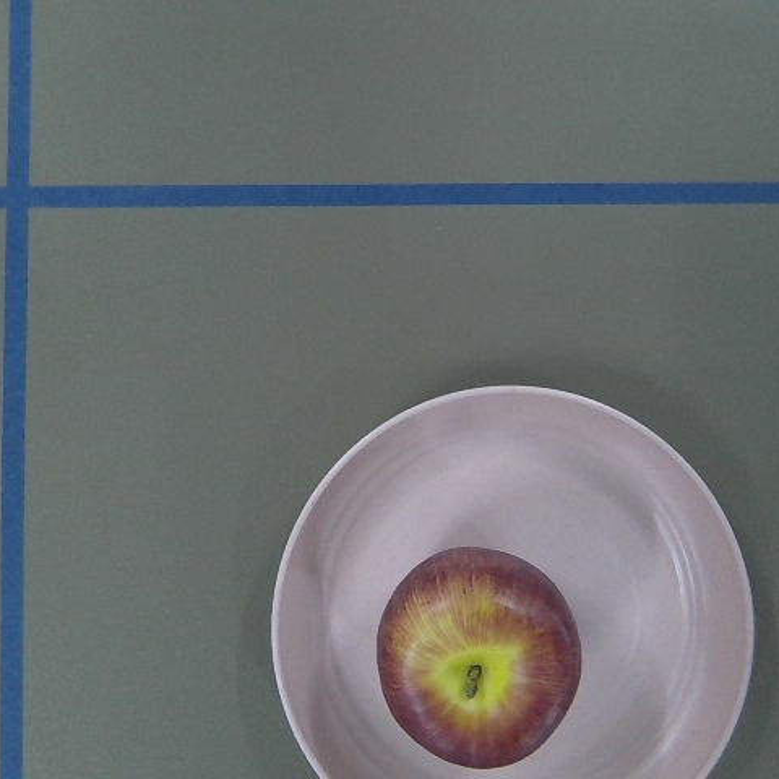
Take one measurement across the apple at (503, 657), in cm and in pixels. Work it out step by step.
Physical size ≈ 7.4 cm
Edge pixels: (377, 657), (580, 657)
Size in pixels = 580 − 377 = 203 px
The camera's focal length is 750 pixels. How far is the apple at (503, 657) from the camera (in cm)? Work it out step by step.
Depth = focal length × physical size / size in pixels = 750 × 7.4 / 203 = 27.3 cm
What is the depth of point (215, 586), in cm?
34.1
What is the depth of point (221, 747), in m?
0.338
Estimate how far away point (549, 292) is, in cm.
35.0
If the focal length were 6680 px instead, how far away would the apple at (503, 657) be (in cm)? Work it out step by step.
Depth = focal length × physical size / size in pixels = 6680 × 7.4 / 203 = 243.5 cm
